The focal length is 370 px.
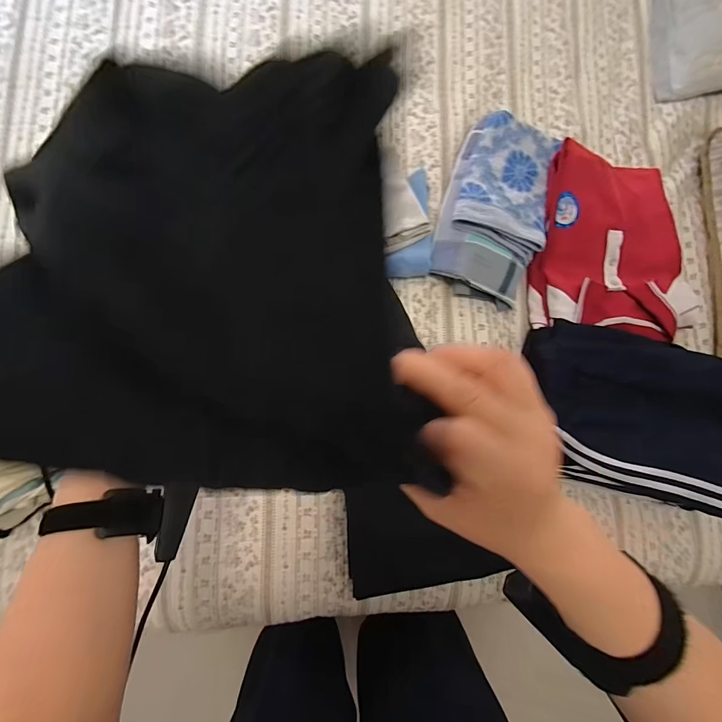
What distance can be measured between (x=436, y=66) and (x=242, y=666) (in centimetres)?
123.6

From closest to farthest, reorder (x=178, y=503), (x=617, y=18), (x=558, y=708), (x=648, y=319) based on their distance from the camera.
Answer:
(x=178, y=503), (x=558, y=708), (x=648, y=319), (x=617, y=18)

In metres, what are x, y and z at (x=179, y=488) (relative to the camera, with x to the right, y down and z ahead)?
(-0.168, 0.118, 0.341)

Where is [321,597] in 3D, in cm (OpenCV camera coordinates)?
(-6.0, 35.9, 55.9)

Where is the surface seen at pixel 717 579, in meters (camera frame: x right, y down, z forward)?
(0.638, 0.392, 0.657)

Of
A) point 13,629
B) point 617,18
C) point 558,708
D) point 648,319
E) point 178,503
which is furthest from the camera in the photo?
point 617,18

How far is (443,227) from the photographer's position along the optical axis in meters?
0.61

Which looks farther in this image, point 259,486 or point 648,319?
point 648,319

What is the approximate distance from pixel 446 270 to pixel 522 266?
0.14 metres

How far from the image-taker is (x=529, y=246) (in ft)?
1.99

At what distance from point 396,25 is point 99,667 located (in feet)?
3.30

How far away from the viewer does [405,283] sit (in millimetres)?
628

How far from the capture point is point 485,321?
0.64 m

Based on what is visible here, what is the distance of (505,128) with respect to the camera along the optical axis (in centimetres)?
63.6

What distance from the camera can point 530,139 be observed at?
2.115ft

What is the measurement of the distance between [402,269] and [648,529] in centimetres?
62.7

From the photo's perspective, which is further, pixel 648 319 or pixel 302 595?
pixel 648 319

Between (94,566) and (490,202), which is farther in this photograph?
(490,202)

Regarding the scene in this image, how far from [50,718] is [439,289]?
62.4 cm

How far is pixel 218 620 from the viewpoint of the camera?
0.56 m

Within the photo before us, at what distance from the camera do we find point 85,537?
0.28 m

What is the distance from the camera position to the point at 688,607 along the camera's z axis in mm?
1097

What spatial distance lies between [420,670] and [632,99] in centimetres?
113.2
